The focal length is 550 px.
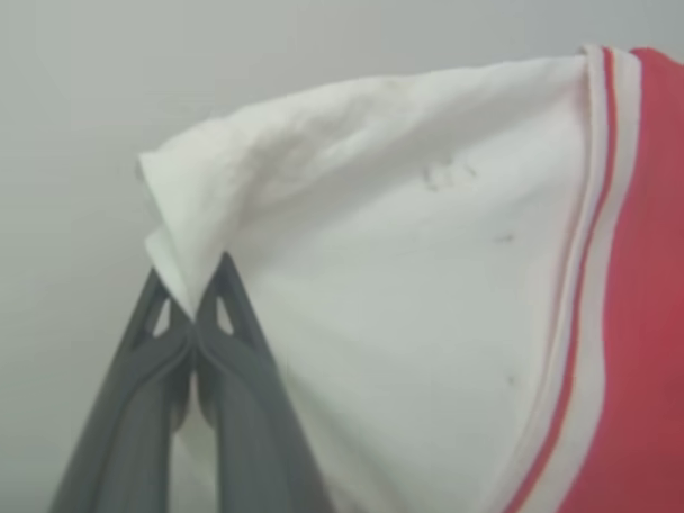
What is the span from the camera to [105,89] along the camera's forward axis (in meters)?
0.300

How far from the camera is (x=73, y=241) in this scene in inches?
12.72

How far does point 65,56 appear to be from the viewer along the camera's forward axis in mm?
287

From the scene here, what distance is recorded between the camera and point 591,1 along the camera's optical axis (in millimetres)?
381

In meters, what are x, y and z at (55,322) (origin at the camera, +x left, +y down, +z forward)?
(0.190, 0.045, 0.339)

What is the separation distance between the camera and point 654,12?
0.398 meters

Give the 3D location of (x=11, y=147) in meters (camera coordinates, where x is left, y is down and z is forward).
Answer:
(0.195, -0.065, 0.292)

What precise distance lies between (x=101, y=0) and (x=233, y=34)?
0.259ft

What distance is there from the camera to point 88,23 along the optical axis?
0.286 metres

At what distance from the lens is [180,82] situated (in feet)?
1.027

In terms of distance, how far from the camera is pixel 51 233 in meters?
0.317

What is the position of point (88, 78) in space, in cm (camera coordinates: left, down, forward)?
(14.7, -10.5, 29.5)

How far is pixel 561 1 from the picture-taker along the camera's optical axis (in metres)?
0.374
